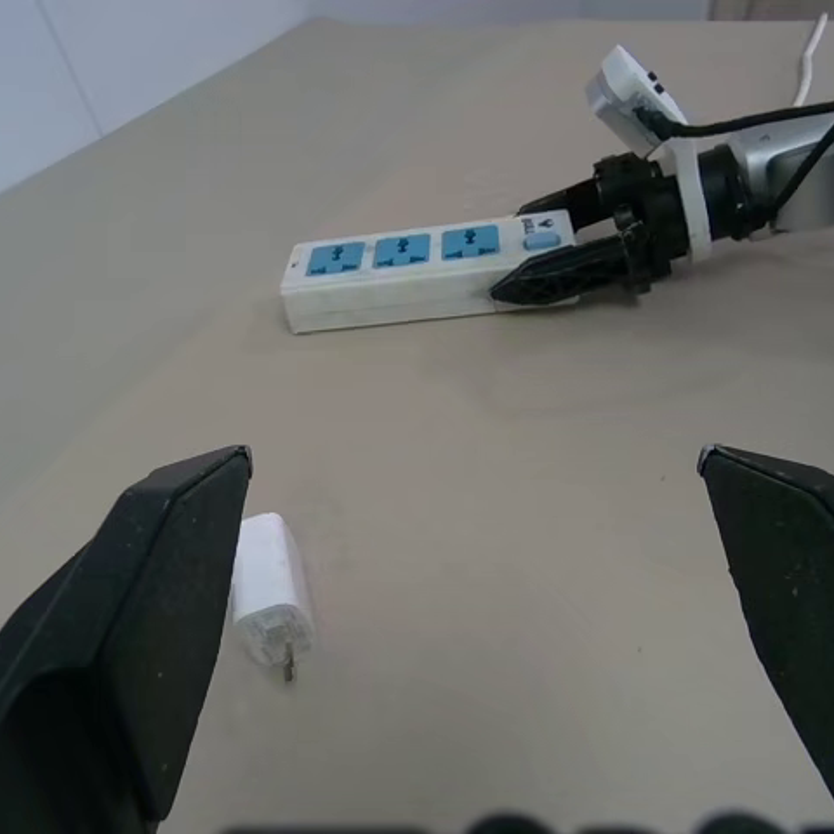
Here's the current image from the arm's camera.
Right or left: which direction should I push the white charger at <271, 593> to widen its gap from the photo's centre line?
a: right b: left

b: left

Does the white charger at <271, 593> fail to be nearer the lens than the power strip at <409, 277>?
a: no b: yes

a: no

